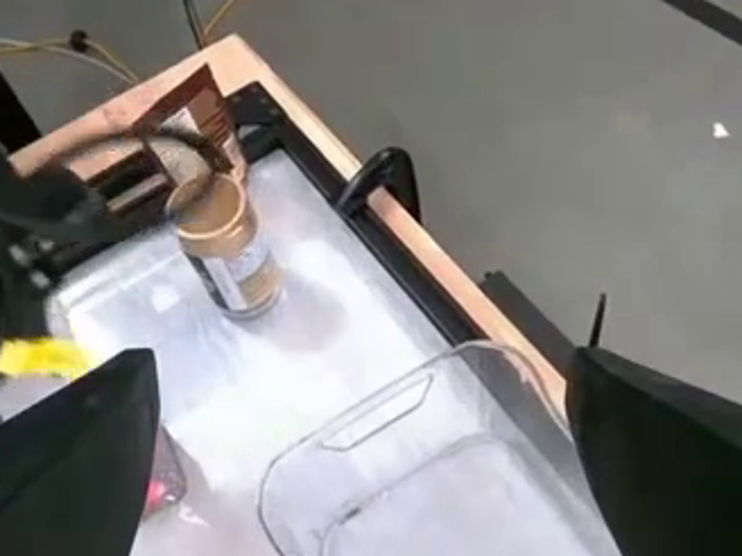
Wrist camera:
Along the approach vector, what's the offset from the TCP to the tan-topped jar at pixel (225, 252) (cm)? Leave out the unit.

38.9

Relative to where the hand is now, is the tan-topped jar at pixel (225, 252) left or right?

left

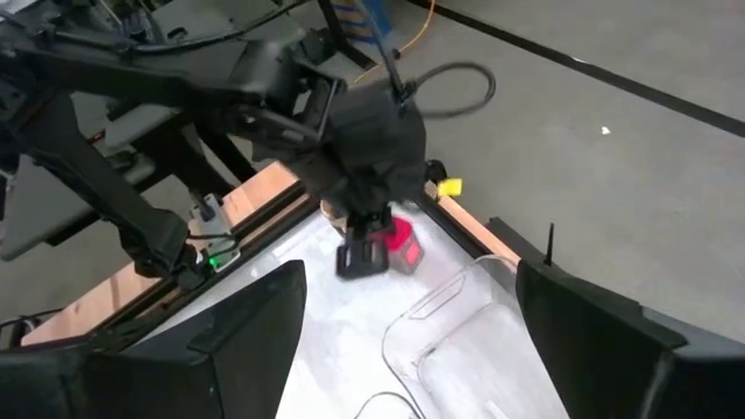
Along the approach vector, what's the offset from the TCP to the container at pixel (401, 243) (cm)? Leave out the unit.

35.6

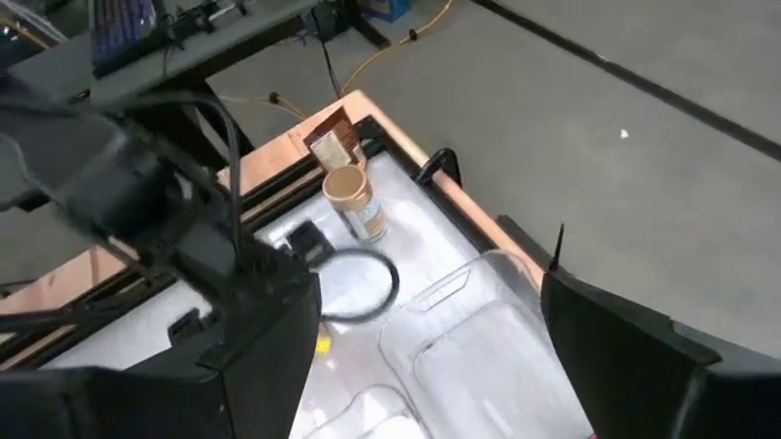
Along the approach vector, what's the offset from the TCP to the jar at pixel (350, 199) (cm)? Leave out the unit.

38.4

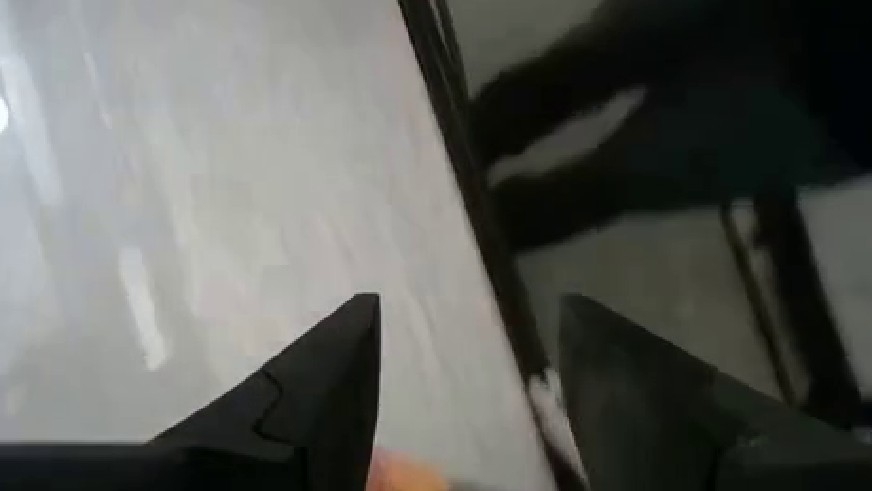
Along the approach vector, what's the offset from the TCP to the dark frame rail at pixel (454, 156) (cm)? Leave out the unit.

24.8

